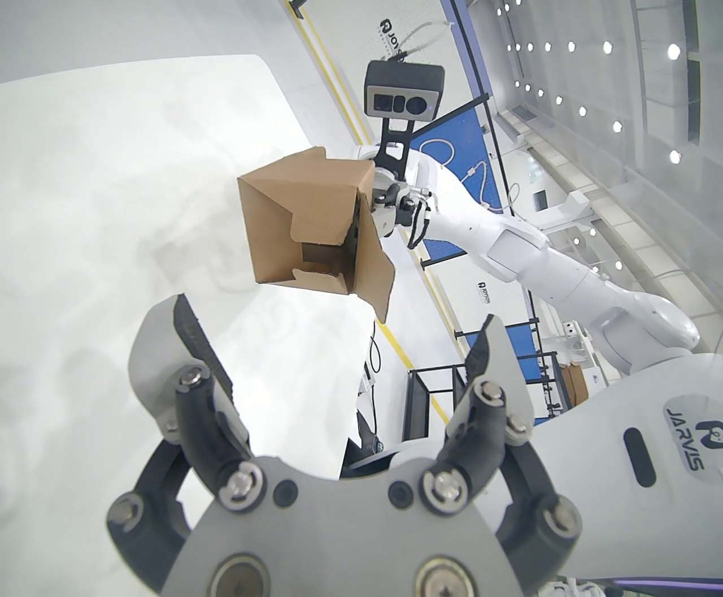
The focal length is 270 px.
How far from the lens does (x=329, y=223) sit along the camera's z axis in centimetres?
17.1

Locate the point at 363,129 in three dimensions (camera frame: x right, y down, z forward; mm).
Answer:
(180, -1758, 2690)

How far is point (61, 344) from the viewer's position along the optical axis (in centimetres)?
18.8

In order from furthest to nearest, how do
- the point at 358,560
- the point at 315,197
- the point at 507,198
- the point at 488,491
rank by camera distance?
the point at 507,198, the point at 488,491, the point at 315,197, the point at 358,560

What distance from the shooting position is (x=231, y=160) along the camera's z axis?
0.382 meters

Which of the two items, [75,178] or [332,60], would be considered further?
[332,60]

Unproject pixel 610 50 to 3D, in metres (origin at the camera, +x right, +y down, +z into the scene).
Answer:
(3.425, -3.269, 2.991)

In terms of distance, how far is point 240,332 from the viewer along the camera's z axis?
33.5cm

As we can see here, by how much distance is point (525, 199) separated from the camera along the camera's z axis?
15.639 feet

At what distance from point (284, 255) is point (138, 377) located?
0.142 meters

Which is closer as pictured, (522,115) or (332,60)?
(332,60)

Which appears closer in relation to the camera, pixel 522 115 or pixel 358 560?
pixel 358 560

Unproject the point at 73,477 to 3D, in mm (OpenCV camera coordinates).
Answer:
(-194, 125, 173)

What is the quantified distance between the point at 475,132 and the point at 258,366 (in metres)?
2.956

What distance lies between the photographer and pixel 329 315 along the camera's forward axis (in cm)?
52.0

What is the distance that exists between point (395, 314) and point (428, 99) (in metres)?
2.194

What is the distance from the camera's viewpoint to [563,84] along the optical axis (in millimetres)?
4094

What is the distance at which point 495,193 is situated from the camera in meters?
2.699

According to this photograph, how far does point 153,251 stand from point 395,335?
209.3cm

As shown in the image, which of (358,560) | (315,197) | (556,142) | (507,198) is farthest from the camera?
(556,142)

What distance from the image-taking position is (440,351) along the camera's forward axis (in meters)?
3.164

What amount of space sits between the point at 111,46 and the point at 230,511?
144.2 centimetres

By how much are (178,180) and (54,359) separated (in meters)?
0.220
